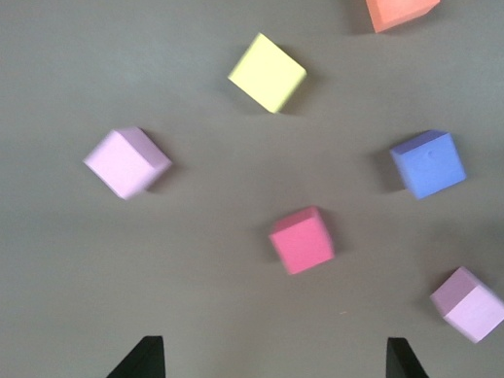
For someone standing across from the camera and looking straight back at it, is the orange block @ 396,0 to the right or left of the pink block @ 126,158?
Left
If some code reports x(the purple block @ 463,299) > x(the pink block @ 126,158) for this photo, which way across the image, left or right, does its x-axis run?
Right
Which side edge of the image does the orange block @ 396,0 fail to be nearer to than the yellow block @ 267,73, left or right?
Left
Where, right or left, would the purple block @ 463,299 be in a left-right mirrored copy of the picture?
Left
